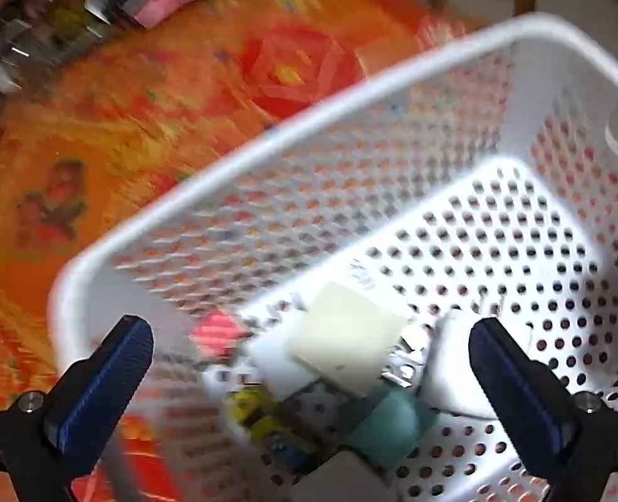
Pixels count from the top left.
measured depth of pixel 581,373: 20.1 cm
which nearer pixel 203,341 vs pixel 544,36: pixel 544,36
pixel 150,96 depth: 37.9 cm
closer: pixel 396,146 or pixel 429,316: pixel 396,146
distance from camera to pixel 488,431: 20.7 cm
